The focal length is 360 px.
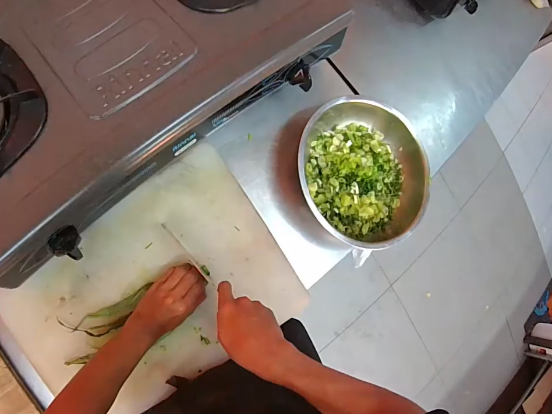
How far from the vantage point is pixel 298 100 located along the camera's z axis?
2.184 ft

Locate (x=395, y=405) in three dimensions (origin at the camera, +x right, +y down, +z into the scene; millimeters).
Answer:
(156, 231, 370)

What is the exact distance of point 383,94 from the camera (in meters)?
0.75

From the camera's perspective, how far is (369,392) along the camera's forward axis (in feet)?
1.23

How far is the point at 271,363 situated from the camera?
0.39m

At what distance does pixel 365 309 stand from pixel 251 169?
1119 mm

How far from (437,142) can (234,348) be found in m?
0.65

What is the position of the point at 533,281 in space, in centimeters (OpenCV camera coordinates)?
(176.2, 41.5, 190.6)

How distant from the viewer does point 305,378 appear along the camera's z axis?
37.6cm

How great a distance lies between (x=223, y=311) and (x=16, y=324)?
0.37 metres

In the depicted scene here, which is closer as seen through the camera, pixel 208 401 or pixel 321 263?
pixel 208 401

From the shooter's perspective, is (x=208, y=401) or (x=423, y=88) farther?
(x=423, y=88)

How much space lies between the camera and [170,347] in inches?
20.78

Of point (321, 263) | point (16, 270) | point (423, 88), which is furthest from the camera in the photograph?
point (423, 88)

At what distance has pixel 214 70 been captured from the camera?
1.481 feet

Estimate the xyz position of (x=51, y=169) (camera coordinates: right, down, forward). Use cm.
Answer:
(-27.3, -5.4, 37.9)

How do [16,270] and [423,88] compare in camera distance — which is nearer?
[16,270]

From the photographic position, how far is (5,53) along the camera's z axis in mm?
359

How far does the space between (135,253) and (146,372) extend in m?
0.20

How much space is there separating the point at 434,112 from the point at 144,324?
76.2 cm

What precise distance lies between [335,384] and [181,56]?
1.489 feet

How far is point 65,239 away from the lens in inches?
17.16

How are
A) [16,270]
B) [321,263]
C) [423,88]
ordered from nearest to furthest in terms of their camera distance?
[16,270]
[321,263]
[423,88]
